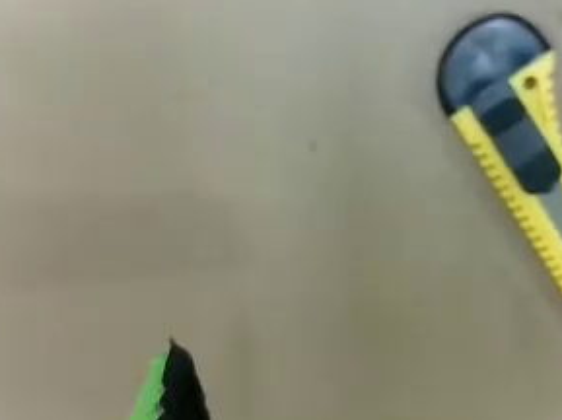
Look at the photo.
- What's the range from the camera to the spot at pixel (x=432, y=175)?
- Looks like 219 mm.
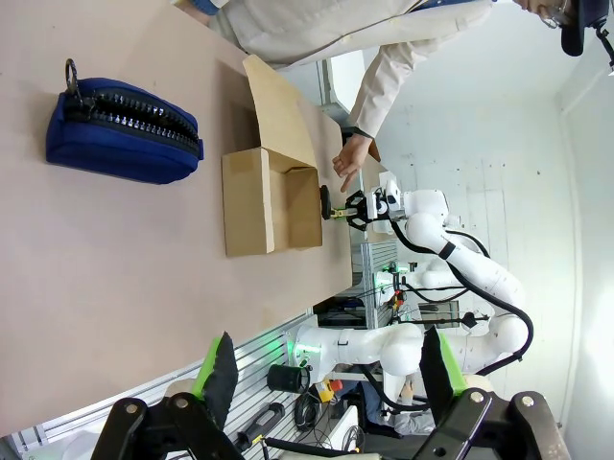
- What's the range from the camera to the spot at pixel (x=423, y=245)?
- Looks like 974 mm.
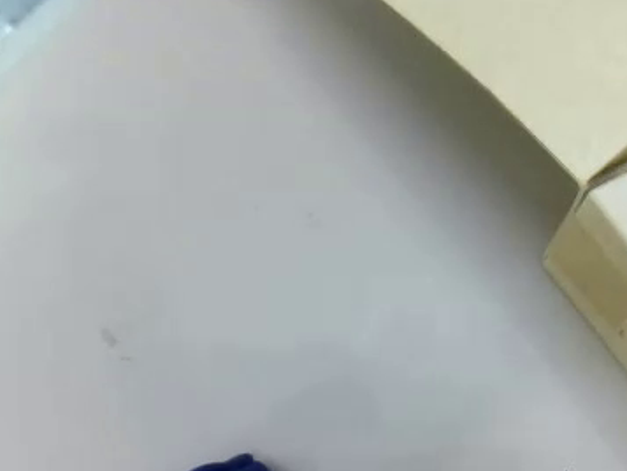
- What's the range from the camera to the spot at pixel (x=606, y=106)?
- Looks like 169 mm.
